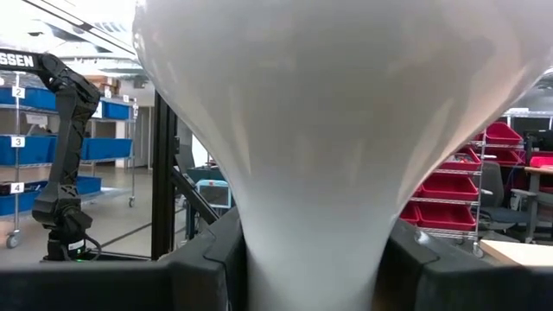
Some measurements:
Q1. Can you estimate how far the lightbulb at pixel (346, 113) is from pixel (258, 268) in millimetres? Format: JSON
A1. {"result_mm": 48}

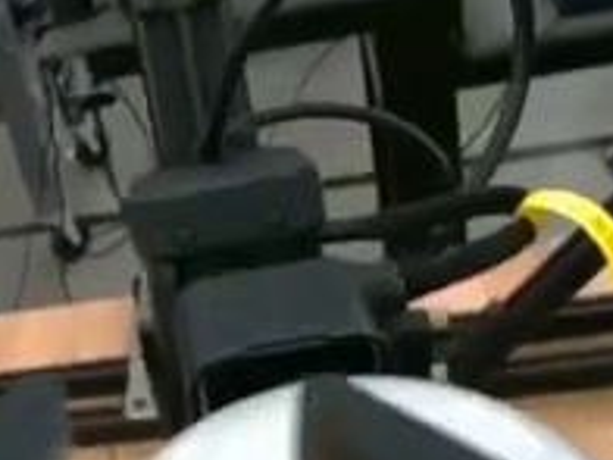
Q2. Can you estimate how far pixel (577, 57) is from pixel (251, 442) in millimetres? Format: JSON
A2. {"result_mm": 854}

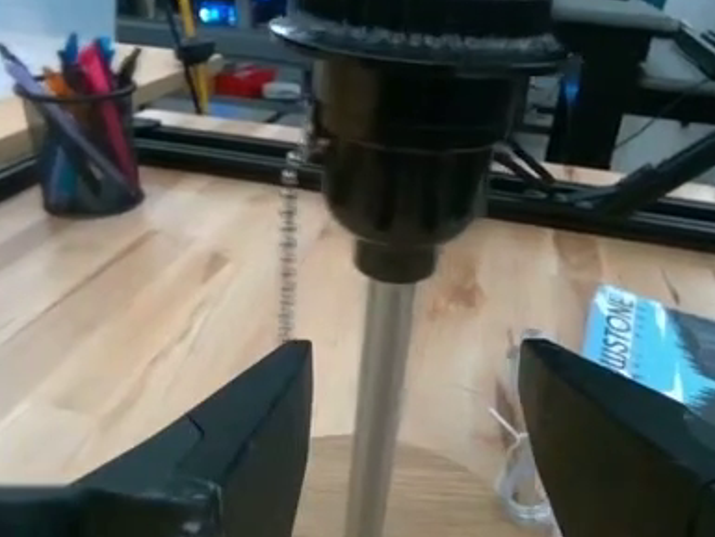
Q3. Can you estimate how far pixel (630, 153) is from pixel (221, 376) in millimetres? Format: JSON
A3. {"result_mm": 706}

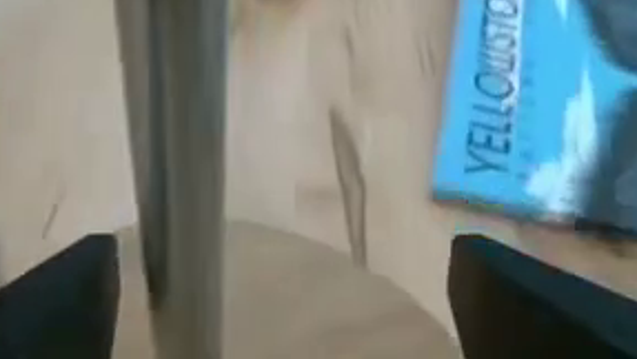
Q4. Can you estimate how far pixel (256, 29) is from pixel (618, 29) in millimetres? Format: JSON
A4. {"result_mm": 178}

